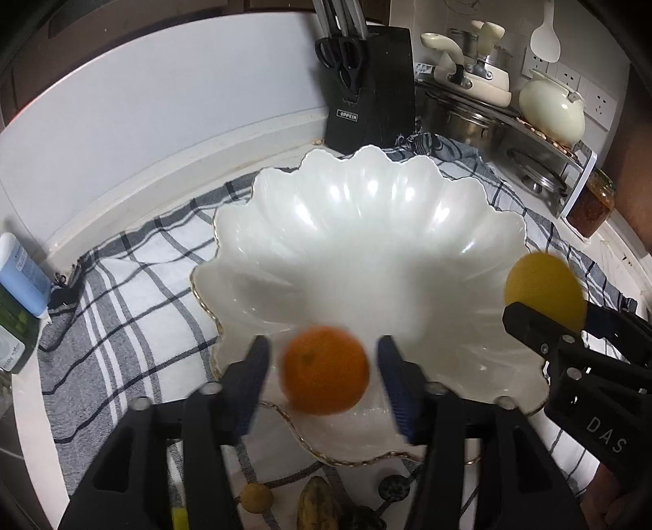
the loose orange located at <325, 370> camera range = 8.5 centimeters.
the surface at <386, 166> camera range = 24.9 centimeters.
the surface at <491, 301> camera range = 19.3 centimeters.
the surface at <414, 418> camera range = 6.2 centimeters.
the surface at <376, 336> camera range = 18.8 centimeters.
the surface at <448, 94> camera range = 34.5 centimeters.
